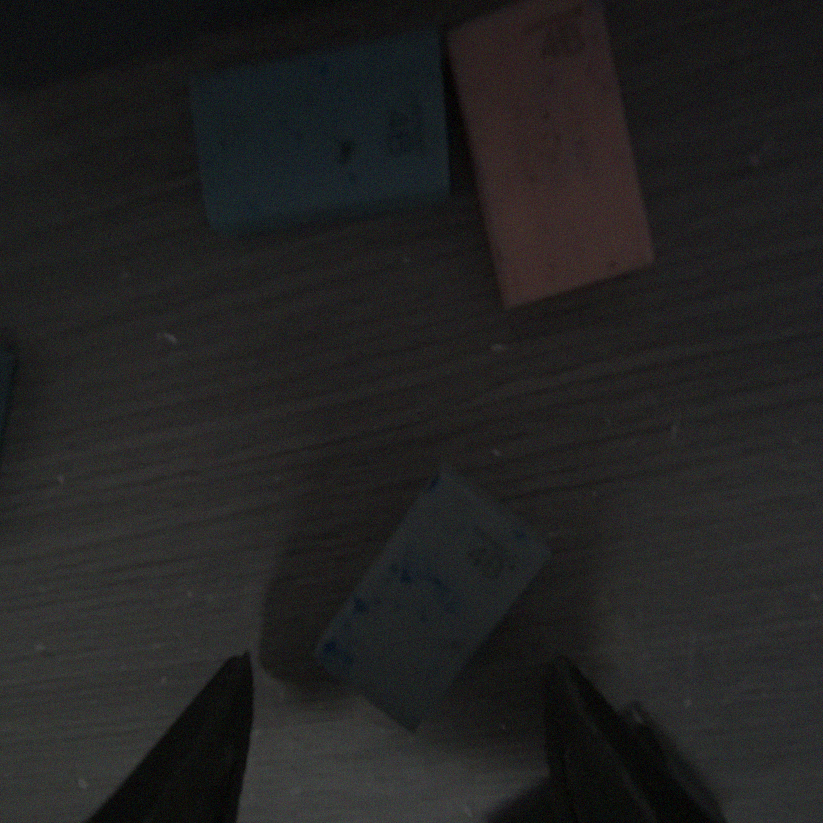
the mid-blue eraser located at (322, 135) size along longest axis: 4 centimetres
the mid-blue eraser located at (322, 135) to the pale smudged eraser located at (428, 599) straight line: 8 centimetres
